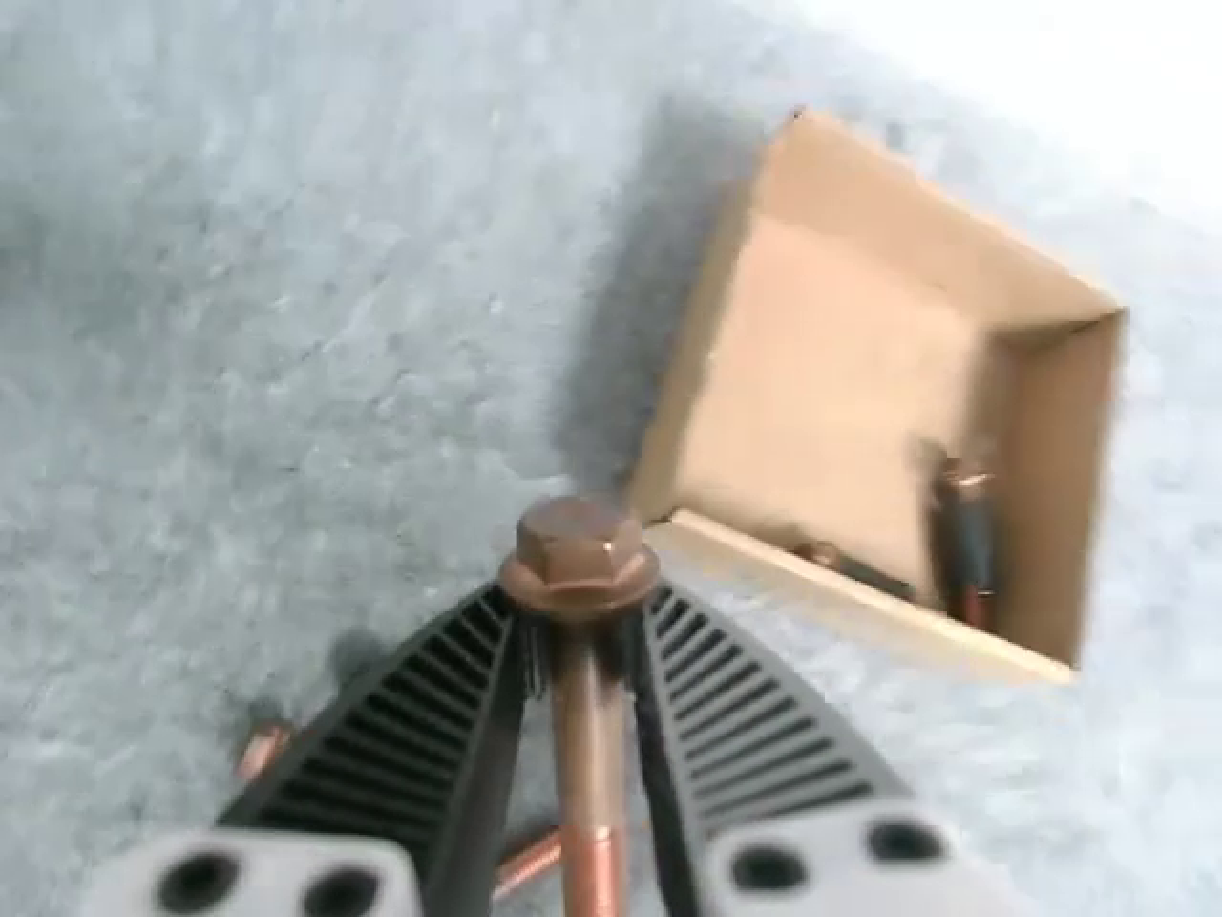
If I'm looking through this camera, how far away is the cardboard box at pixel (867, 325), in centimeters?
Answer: Depth: 34.3 centimeters.
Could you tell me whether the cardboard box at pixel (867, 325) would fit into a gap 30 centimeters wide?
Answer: Yes
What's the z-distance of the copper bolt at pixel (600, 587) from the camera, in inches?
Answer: It's roughly 4.5 inches from the lens.
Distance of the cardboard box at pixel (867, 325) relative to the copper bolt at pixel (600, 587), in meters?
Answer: Estimated: 0.260 meters.
